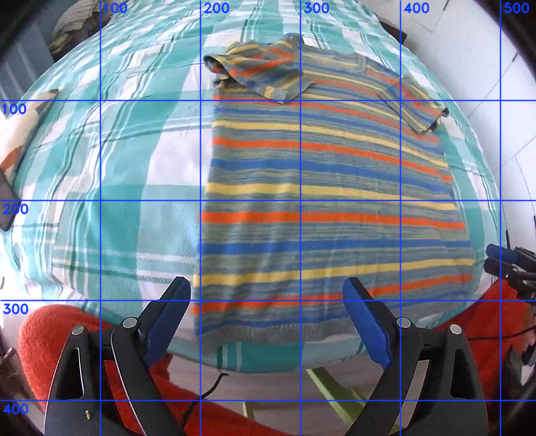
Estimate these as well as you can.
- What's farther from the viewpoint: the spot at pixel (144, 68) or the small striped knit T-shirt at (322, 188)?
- Of the spot at pixel (144, 68) and the small striped knit T-shirt at (322, 188), the more distant from the viewpoint is the spot at pixel (144, 68).
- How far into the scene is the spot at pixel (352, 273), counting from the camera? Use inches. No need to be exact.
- From the lens, the spot at pixel (352, 273) is about 6 inches away.
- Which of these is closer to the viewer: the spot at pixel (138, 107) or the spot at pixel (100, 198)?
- Out of the spot at pixel (138, 107) and the spot at pixel (100, 198), closest to the camera is the spot at pixel (100, 198).
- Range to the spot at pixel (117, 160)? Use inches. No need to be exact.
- From the viewpoint of this photo, the spot at pixel (117, 160) is 6 inches away.
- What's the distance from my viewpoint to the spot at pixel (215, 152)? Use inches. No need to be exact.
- From the viewpoint of this photo, the spot at pixel (215, 152) is 7 inches away.
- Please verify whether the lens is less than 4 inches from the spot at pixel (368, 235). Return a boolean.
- false
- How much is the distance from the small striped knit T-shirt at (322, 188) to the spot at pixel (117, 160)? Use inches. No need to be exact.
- Measured in 3D, the distance from the small striped knit T-shirt at (322, 188) to the spot at pixel (117, 160) is 8 inches.
